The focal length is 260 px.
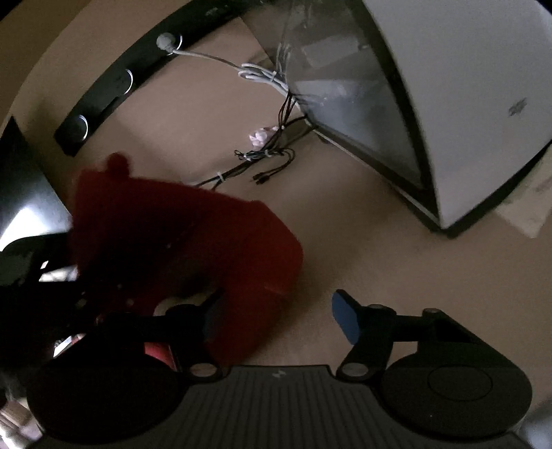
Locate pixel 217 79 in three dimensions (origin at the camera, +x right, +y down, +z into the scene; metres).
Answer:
(-0.127, -0.300, 0.422)

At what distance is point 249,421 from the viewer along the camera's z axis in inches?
1.64

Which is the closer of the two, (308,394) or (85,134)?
(308,394)

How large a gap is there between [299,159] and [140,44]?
389 mm

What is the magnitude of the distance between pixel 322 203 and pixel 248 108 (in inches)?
11.77

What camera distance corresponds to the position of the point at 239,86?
436mm

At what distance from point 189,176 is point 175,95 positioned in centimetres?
17.4

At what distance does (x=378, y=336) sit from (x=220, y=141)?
493mm

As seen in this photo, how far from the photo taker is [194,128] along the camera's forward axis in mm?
464

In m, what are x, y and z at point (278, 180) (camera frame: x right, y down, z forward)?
(-0.007, -0.084, 0.388)

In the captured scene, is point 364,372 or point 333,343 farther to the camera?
point 333,343

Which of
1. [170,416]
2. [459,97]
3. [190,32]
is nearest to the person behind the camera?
[170,416]

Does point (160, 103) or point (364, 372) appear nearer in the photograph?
point (364, 372)

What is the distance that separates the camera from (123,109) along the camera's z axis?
0.412 metres

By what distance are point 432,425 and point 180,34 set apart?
0.559 meters

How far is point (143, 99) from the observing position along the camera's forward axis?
0.412m

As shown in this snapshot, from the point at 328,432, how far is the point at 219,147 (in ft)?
1.707

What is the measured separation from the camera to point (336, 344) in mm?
158

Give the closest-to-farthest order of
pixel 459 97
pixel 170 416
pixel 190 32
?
pixel 170 416 → pixel 459 97 → pixel 190 32

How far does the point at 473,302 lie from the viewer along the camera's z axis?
0.400ft

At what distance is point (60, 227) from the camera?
41.3 centimetres

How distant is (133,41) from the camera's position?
1.078ft

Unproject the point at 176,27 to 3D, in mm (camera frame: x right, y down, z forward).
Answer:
(-198, -386, 336)
